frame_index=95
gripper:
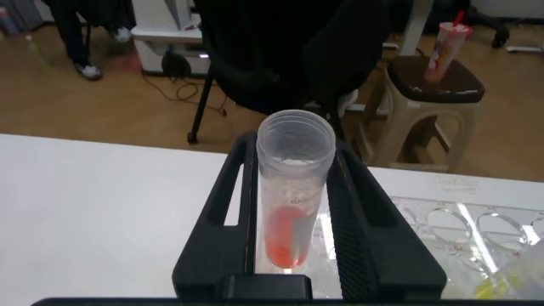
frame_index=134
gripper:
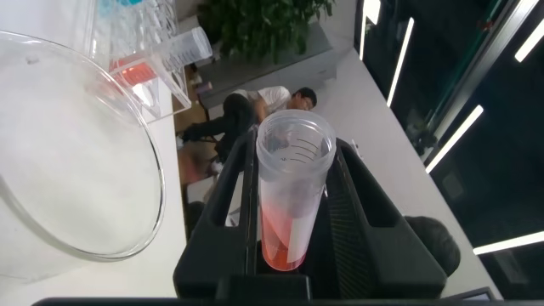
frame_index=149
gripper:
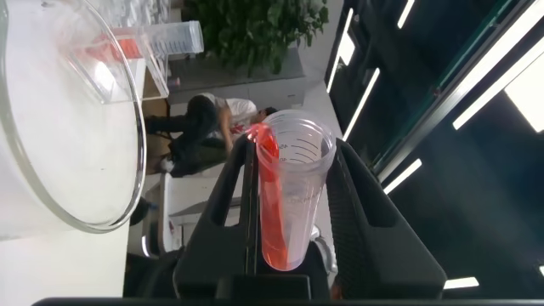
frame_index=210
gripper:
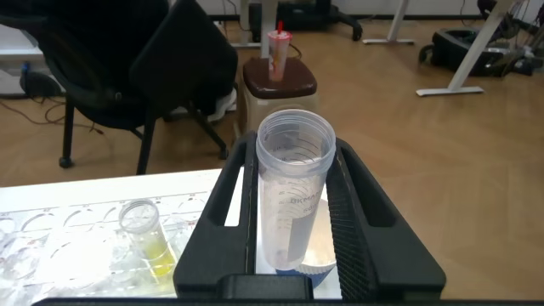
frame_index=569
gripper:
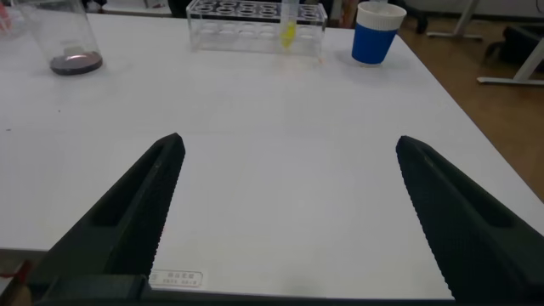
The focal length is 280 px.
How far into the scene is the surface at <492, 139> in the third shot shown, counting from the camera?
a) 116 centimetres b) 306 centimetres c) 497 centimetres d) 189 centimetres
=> b)
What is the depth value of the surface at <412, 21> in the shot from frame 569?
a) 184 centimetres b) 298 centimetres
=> b)
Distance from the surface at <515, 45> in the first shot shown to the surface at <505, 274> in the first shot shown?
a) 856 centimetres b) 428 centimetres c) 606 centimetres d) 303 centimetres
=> d)
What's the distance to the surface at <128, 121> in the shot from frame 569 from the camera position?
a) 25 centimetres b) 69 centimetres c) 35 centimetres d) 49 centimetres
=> c)
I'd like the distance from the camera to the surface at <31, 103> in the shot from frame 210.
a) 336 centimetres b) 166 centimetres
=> b)
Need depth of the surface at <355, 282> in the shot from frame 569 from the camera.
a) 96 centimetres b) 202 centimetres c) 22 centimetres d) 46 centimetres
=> c)
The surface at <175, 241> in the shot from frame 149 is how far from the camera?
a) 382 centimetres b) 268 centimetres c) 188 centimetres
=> c)
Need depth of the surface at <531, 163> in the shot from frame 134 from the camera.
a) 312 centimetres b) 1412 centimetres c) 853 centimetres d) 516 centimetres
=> a)
